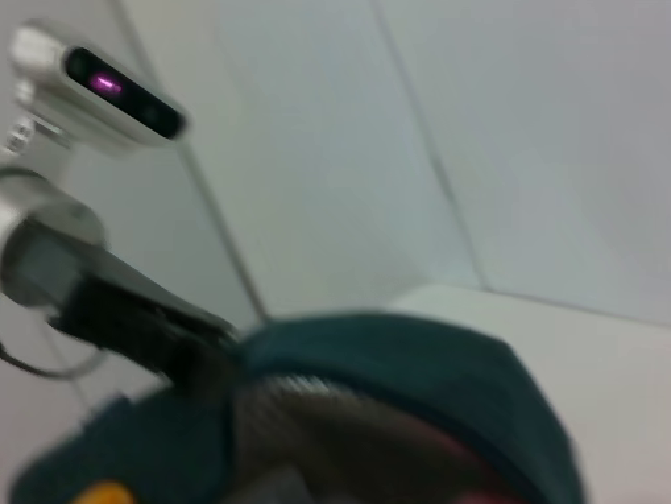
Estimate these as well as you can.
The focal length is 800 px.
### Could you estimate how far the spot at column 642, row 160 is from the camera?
20.6 inches

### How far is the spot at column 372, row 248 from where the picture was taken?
35.3 inches

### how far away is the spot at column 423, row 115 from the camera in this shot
27.1 inches

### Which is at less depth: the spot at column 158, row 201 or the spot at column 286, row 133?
The spot at column 286, row 133

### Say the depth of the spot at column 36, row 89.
14.7 inches

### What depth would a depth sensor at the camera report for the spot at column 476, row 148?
25.8 inches

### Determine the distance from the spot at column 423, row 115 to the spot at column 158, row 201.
26.9 inches

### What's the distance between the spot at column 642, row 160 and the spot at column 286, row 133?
18.7 inches

